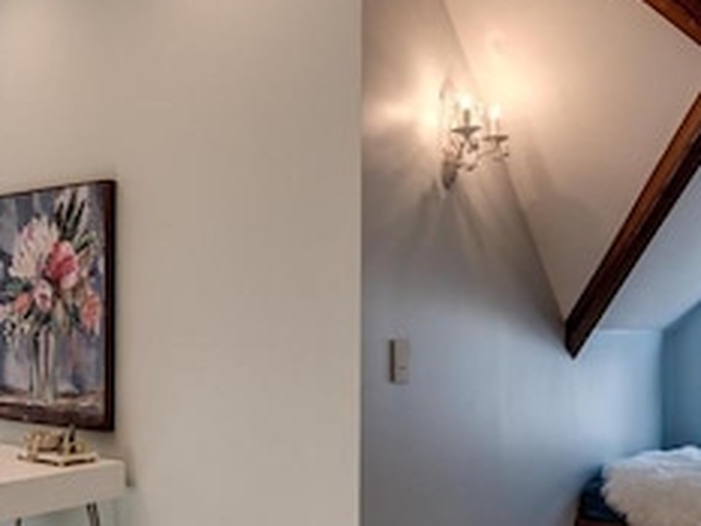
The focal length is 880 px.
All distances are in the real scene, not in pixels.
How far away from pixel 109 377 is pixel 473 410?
1.34 meters

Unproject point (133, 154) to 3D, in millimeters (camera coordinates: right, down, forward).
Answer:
(-792, -393, 3208)

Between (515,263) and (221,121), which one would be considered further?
(515,263)

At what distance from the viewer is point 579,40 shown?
9.94 ft

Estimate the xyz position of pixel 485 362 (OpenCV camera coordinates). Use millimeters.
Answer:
(503, 372, 3269)

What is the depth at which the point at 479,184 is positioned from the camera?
3.29 metres

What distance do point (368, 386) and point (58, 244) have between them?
1491 mm

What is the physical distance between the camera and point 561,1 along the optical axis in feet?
9.66

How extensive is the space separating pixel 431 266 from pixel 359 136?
0.56 meters

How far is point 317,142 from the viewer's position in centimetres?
271

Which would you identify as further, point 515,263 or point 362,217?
point 515,263

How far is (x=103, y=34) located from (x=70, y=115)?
34 cm

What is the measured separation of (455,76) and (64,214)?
1.57 m

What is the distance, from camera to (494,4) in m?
3.05

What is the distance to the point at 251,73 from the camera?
9.46 feet

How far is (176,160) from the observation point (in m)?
3.08

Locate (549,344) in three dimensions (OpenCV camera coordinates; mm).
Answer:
(861, 356, 3817)

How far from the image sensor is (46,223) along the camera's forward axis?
3.44 meters

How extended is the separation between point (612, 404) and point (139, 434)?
8.23ft

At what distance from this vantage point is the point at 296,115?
2762 millimetres
